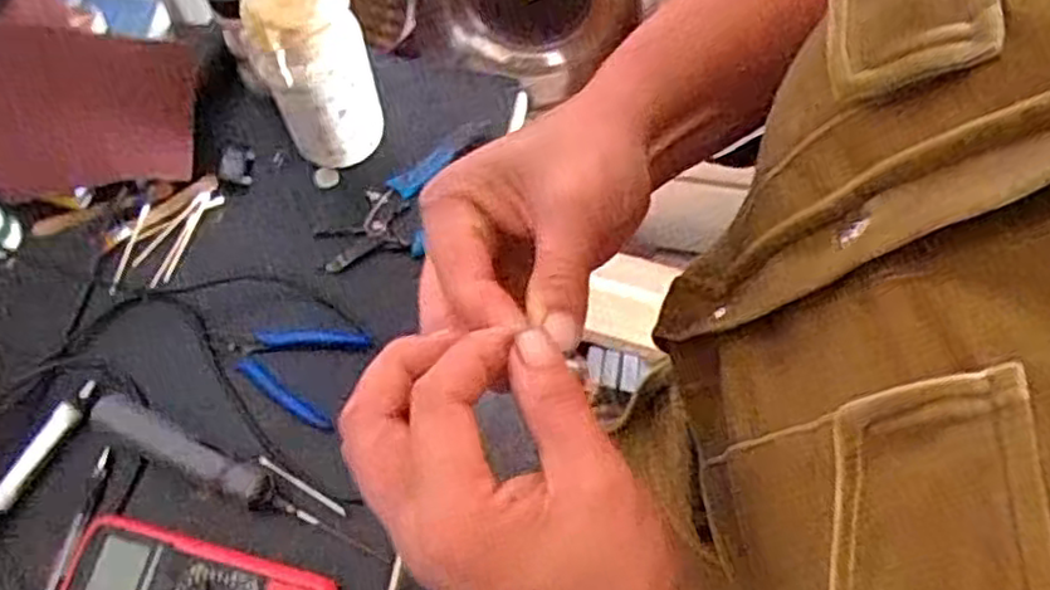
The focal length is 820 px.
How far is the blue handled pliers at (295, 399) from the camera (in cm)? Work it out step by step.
Edges: (237, 369), (332, 418)
Actual span parallel to the image plane ≈ 8.8 cm
Span in the image = sqrt((332 - 237)^2 + (418 - 369)^2) = 107 px
Depth = focal length * actual span / span in the image = 820 * 8.8 / 107 = 67.4 cm
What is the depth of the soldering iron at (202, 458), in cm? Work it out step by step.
Edges: (89, 408), (320, 518)
Actual span parallel to the image plane ≈ 19.5 cm
Span in the image = sqrt((320 - 89)^2 + (518 - 408)^2) = 256 px
Depth = focal length * actual span / span in the image = 820 * 19.5 / 256 = 62.5 cm
